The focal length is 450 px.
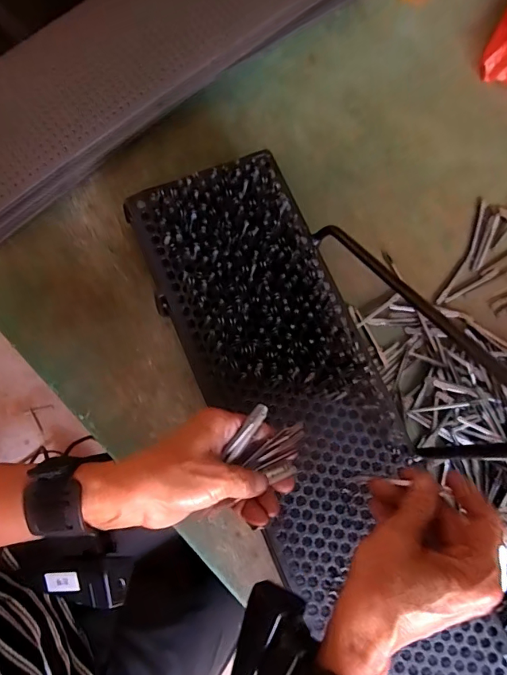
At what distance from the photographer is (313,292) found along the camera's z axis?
0.389m

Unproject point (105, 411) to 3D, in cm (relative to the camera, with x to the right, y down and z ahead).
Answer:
(-14.3, 7.2, 41.7)

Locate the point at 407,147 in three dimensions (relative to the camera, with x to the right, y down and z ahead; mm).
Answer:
(168, -208, 544)

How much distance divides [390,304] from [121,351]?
0.905 feet

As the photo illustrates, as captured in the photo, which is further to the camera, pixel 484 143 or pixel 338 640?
pixel 484 143

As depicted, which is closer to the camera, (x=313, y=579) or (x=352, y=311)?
(x=313, y=579)

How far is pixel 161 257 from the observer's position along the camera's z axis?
400 millimetres

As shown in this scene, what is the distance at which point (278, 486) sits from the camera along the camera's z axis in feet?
1.091

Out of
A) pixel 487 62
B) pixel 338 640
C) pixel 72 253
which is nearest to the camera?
pixel 338 640

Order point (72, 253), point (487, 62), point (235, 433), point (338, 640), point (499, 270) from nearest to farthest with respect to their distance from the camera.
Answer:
point (338, 640) → point (235, 433) → point (72, 253) → point (499, 270) → point (487, 62)

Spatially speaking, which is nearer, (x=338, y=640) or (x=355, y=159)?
(x=338, y=640)

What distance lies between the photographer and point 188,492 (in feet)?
0.865

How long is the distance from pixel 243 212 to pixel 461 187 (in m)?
0.271

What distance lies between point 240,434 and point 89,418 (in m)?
0.177

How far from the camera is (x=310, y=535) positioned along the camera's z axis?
0.356 metres

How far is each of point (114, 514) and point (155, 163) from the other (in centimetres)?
38.3

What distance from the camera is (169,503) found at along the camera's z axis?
26.3cm

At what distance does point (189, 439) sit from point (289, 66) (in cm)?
45.5

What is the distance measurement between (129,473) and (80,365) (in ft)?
0.640

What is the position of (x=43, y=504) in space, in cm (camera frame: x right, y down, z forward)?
(-12.7, 10.1, 25.4)

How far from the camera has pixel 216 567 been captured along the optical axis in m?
0.393

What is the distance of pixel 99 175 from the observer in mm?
484

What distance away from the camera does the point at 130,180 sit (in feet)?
1.614
